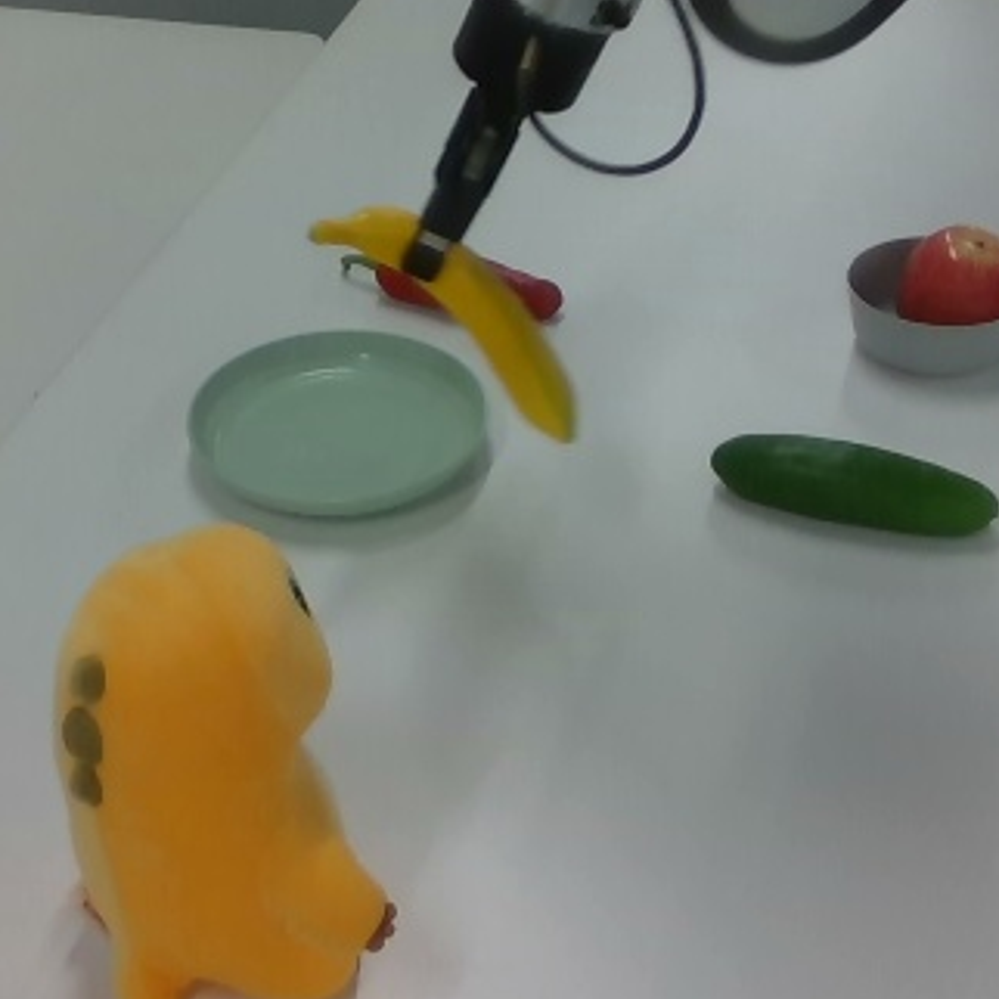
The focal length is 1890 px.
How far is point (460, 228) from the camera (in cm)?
104.0
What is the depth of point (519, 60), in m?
0.990
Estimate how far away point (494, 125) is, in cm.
101.6
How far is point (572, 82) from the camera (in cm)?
100.5
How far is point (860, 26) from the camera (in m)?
0.859
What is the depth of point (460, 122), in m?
1.038
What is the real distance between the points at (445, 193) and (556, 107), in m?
0.075
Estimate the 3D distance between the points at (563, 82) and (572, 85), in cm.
0.8
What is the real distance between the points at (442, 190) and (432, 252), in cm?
6.4
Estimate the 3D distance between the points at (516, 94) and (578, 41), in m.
0.042
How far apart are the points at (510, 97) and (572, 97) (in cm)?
3.8
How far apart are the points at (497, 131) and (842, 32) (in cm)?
21.3
